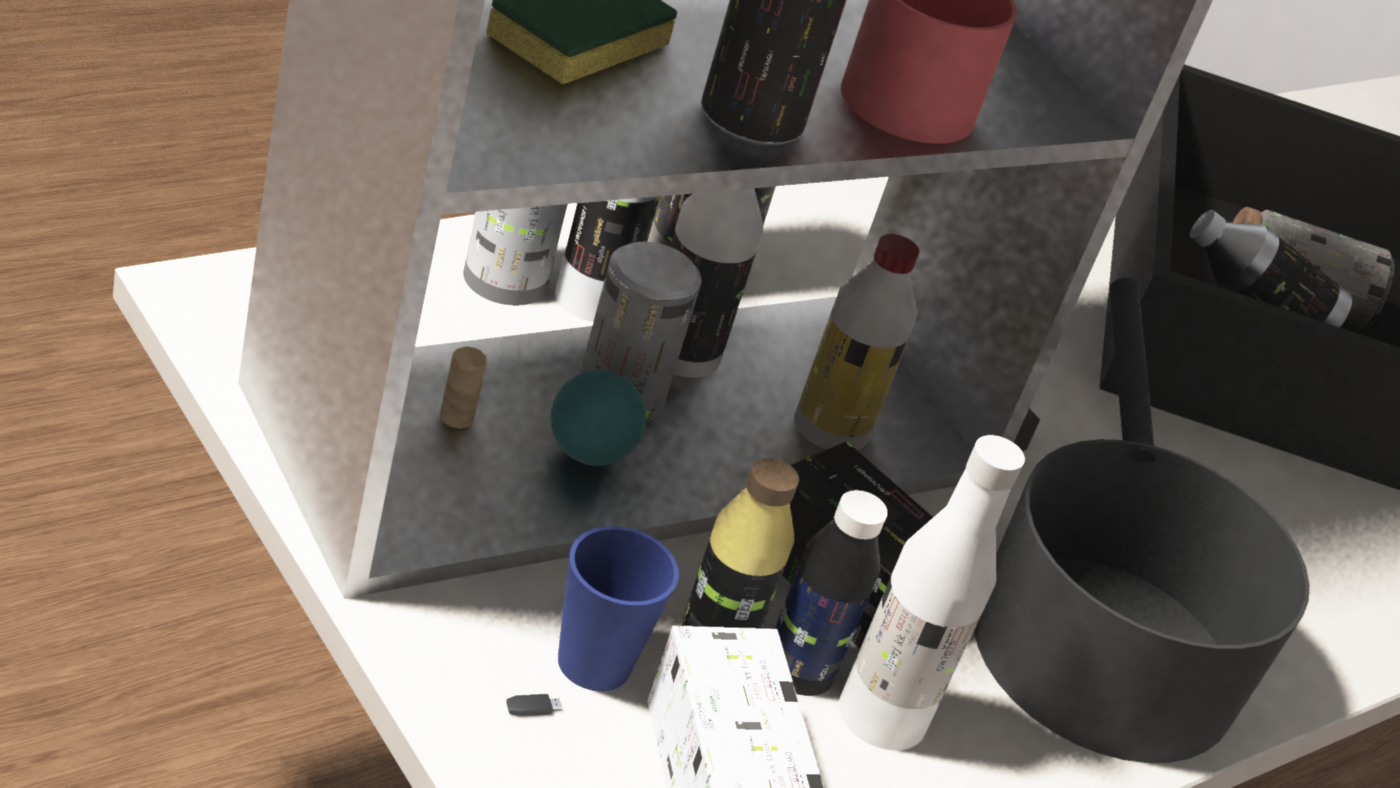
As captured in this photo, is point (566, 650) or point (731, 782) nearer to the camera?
point (731, 782)

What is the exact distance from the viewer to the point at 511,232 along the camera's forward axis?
4.953 ft

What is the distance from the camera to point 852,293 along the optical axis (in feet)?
4.668

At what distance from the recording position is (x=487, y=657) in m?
1.261

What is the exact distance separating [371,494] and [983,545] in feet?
1.218

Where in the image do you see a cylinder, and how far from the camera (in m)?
(463, 387), 1.378 m

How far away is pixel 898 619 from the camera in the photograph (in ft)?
4.025

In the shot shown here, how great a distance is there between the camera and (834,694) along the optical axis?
4.301 feet

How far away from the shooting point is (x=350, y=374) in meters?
1.208

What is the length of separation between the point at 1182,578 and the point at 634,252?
46.4 cm

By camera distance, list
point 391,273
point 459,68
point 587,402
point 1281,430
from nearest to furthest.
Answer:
point 459,68, point 391,273, point 587,402, point 1281,430

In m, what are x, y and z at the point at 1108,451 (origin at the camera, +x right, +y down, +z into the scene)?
(0.289, 0.041, 1.412)

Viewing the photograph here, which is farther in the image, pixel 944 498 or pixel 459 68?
pixel 944 498

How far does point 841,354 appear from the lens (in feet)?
4.721

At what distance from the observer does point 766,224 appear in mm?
1734

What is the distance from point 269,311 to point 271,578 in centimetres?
89.8

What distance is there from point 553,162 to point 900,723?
421mm

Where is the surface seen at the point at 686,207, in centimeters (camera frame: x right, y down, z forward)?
(-1.0, -13.5, 145.0)

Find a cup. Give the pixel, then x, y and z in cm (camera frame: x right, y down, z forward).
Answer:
[602, 621], at (-5.9, 13.8, 121.3)
